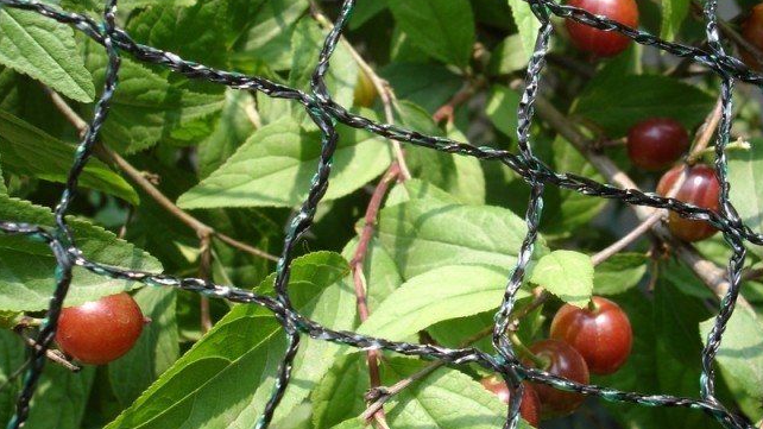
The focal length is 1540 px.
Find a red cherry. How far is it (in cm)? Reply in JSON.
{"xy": [100, 329], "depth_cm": 32.6}
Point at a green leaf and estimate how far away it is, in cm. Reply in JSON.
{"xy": [212, 388], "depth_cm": 30.2}
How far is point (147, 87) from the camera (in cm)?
36.6
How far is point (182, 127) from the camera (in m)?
0.38
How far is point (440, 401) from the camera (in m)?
0.31
